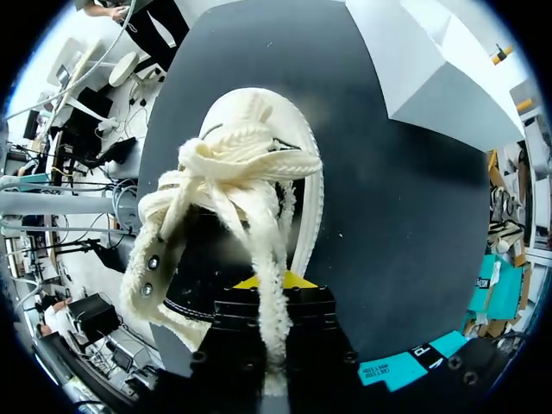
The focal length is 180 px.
(1) What depth does the camera see pixel [428, 238] at?
(A) 6.0 cm (B) 10.7 cm (C) 34.3 cm (D) 19.2 cm
Solution: D
(2) Report the depth value at pixel [392, 120].
(A) 65.7 cm (B) 119.4 cm (C) 19.9 cm (D) 36.2 cm
Solution: C
(3) Depth estimate for pixel [143, 173], please.
(A) 34.1 cm (B) 23.6 cm
Solution: B
